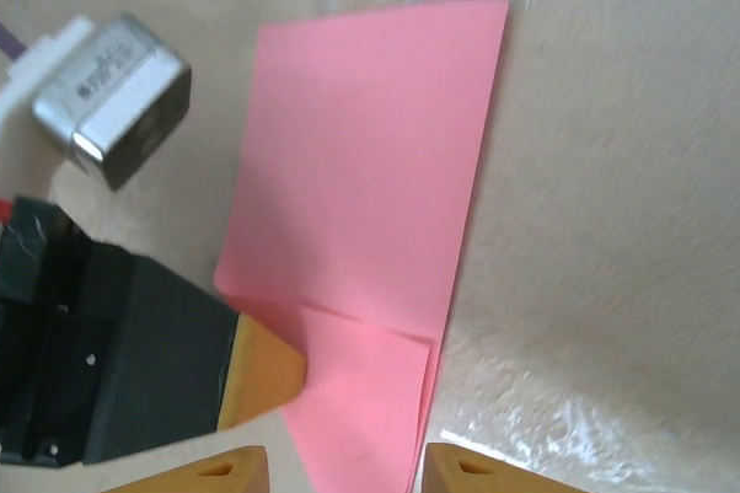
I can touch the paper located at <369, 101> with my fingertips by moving 0.6 centimeters right, 5.7 centimeters up and 10.2 centimeters forward.
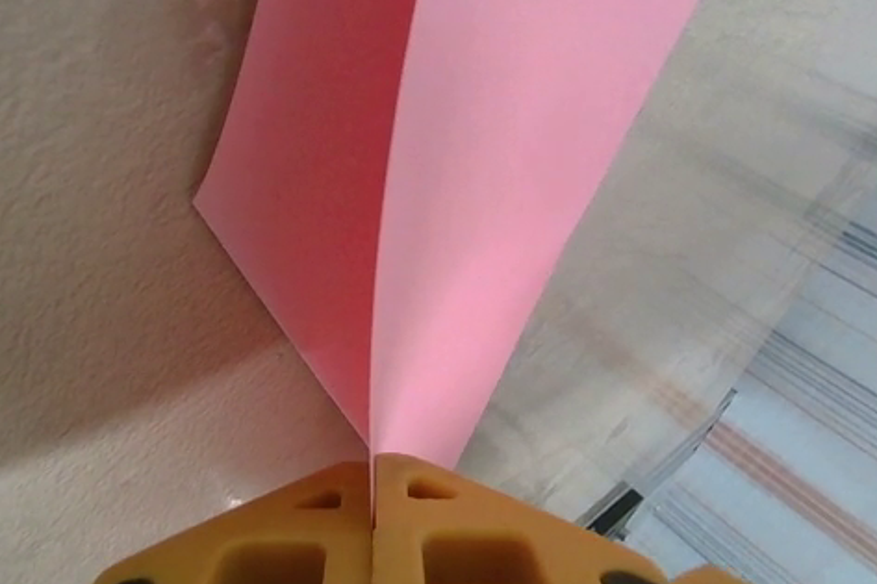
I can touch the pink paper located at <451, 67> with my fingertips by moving 1.0 centimeters right, 5.0 centimeters up and 2.2 centimeters forward.
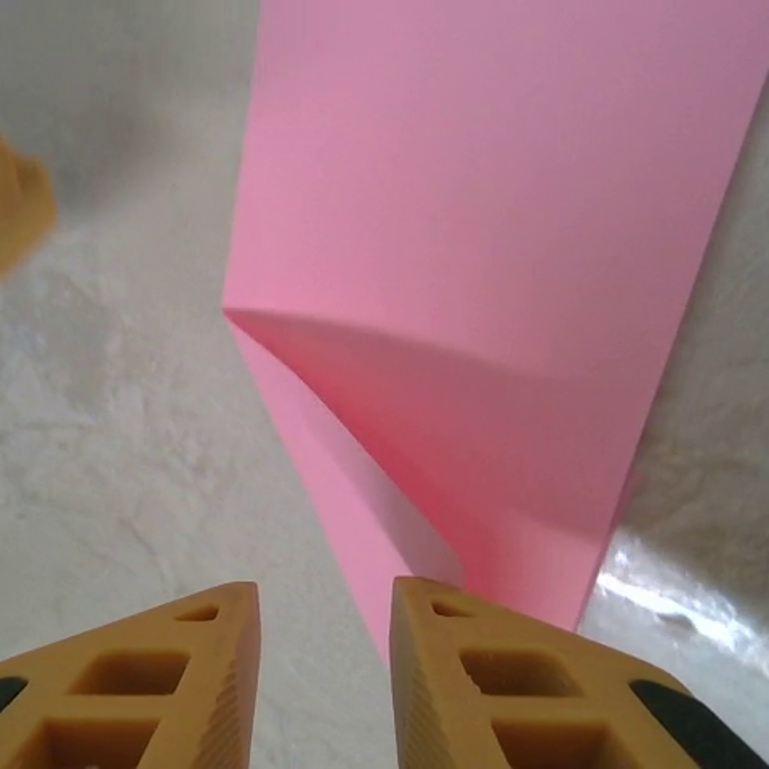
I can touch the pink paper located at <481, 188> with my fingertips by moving 2.7 centimeters right, 5.3 centimeters up and 4.7 centimeters forward.
